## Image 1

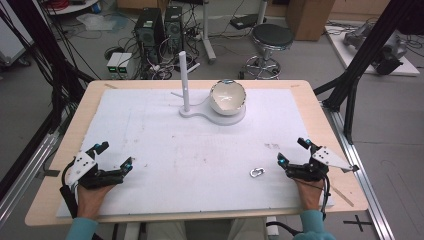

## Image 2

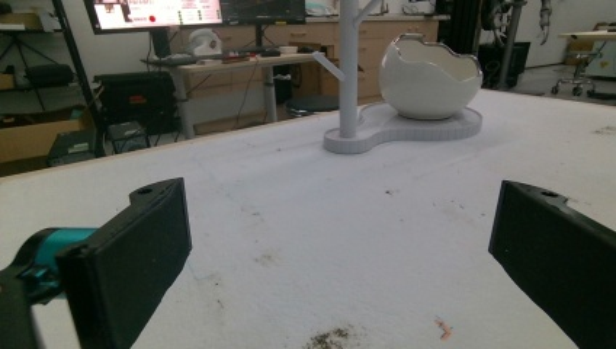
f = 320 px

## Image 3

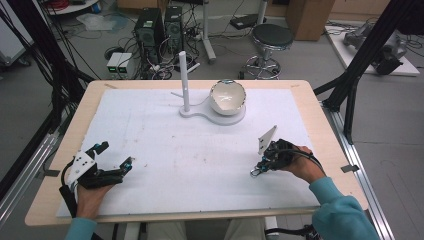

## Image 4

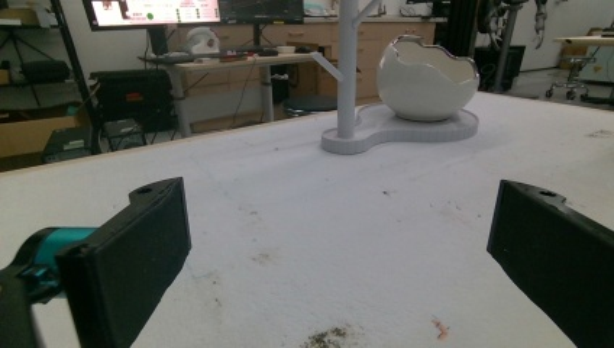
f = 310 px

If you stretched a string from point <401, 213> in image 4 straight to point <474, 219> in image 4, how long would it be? roughly 5.2 cm
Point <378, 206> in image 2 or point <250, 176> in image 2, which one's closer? point <378, 206> in image 2
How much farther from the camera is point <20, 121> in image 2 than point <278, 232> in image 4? 187.1 cm
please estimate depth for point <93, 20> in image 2 roughly 131.1 cm
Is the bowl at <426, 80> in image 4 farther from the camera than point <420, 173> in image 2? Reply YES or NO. YES
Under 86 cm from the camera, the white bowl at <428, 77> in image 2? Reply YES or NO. YES
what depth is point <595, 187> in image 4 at roughly 27.4 cm
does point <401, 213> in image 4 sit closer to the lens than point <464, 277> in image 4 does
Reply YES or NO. NO
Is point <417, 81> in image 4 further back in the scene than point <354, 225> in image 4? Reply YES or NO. YES
